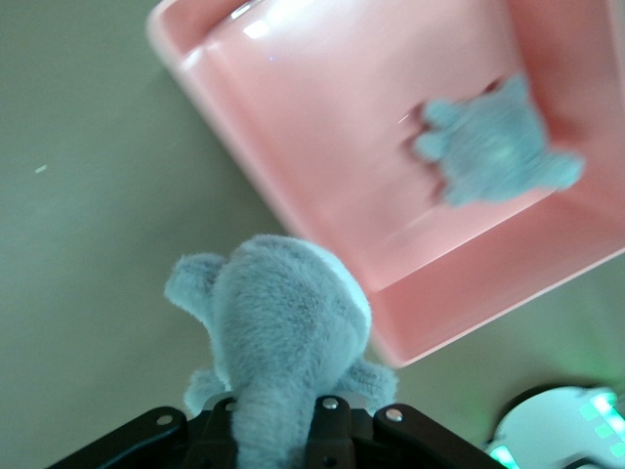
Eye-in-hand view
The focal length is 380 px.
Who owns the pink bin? Can't tell from the photo.
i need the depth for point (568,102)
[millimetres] 294
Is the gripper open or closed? Partly closed, around a plush toy.
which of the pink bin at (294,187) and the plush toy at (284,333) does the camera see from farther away pink bin
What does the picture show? A black gripper holds a fuzzy blue-grey plush toy beside a pink bin with another similar toy inside, with a white object with glowing green lights at the lower right.
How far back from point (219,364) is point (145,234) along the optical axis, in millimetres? 221
